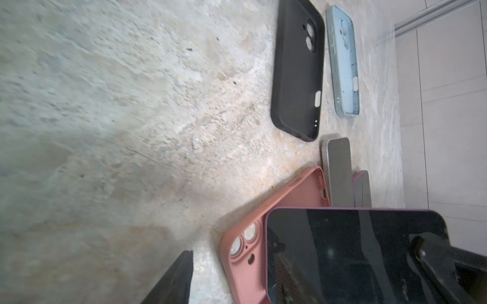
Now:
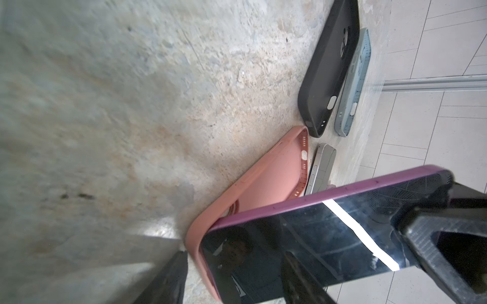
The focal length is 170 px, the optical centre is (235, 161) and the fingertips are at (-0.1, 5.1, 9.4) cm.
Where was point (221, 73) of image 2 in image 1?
[174, 154]
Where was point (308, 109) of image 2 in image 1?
[284, 125]
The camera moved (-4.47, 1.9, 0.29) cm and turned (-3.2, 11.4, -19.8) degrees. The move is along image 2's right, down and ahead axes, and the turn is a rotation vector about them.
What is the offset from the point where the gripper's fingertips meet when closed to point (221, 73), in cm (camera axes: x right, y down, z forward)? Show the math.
Same point in image 1: (174, 154)
Lens distortion: small
With the camera's turn undone = (174, 154) rotated by (3.2, -11.4, 19.8) degrees = (141, 115)
Disparity in x = 141 − 221 = -80 px
Pixels from centre = 141 − 235 = -94 px
Depth = (focal length × move right − pixels from centre × move ahead) ÷ disparity = (170 × (-4.47) − (-94) × 0.29) ÷ (-80) = (-759.9 − (-27.26)) ÷ (-80) = -732.64 ÷ (-80) = 9.2 cm
Right of the camera ≈ -0.8 cm
Down from the camera ≈ -4.5 cm
Offset = (right, down, depth) − fingertips = (-0.8, -4.5, 9.2) − (-0.1, 5.1, 9.4) = (-0.7, -9.6, -0.2) cm
Between the fingers? no
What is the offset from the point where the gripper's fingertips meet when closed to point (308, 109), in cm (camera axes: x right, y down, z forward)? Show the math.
Same point in image 1: (284, 125)
Lens distortion: small
With the camera's turn undone = (284, 125) rotated by (3.2, -11.4, 19.8) degrees = (260, 129)
Disparity in x = 260 − 308 = -48 px
Pixels from centre = 260 − 235 = 25 px
Depth = (focal length × move right − pixels from centre × move ahead) ÷ disparity = (170 × (-4.47) − 25 × 0.29) ÷ (-48) = (-759.9 − 7.25) ÷ (-48) = -767.15 ÷ (-48) = 16.0 cm
Right of the camera ≈ 6.9 cm
Down from the camera ≈ -4.7 cm
Offset = (right, down, depth) − fingertips = (6.9, -4.7, 16.0) − (-0.1, 5.1, 9.4) = (7.0, -9.8, 6.6) cm
Between the fingers? no
